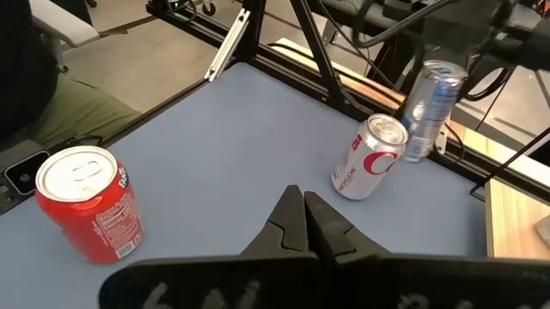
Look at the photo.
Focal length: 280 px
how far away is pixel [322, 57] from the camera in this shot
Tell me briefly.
Pixel [322, 57] lies at roughly 0.519m from the camera.
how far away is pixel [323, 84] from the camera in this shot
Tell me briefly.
Pixel [323, 84] lies at roughly 0.583m from the camera.
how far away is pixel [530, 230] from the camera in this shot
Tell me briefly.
Pixel [530, 230] lies at roughly 0.396m from the camera.
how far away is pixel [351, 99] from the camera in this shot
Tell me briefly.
Pixel [351, 99] lies at roughly 0.553m from the camera.
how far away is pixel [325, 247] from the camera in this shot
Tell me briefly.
Pixel [325, 247] lies at roughly 0.070m from the camera.
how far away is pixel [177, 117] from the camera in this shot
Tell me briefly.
Pixel [177, 117] lies at roughly 0.456m from the camera.
